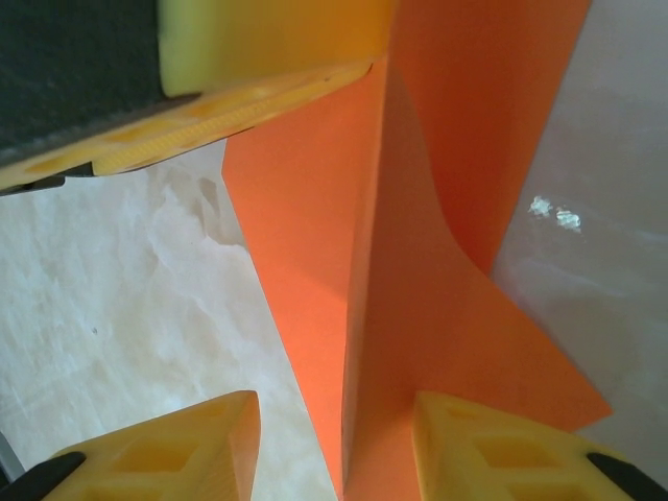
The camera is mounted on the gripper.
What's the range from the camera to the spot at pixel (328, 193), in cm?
11.7cm or so.
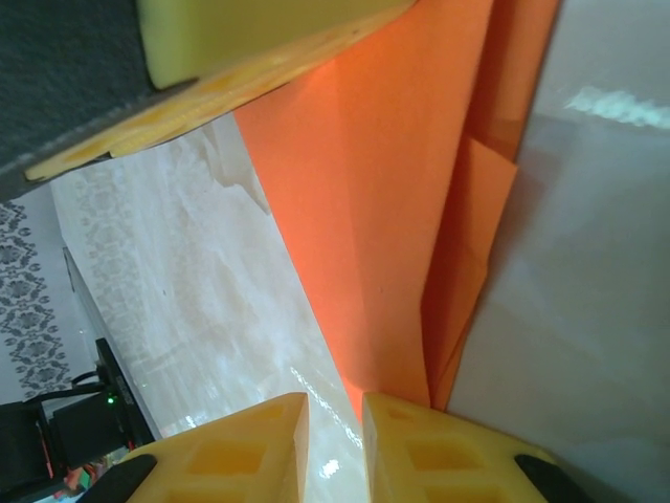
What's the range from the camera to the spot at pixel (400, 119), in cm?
7.2cm or so.
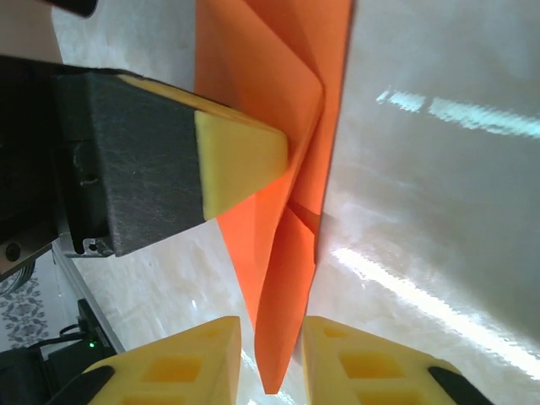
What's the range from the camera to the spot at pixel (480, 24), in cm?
8.0cm or so.
